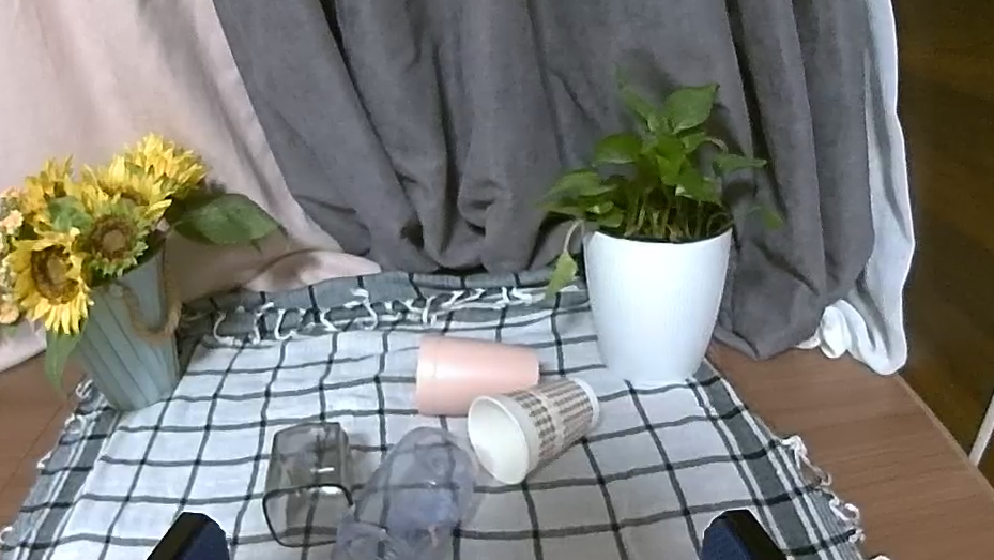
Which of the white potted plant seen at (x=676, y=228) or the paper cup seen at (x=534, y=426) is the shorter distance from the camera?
The paper cup, by the look of it.
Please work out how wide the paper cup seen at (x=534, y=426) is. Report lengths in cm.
Just about 5.8 cm.
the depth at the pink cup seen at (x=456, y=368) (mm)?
About 564 mm.
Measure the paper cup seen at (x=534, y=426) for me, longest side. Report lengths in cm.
My estimate is 10.5 cm.
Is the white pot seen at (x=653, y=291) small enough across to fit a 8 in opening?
yes
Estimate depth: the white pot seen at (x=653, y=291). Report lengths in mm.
About 549 mm from the camera.
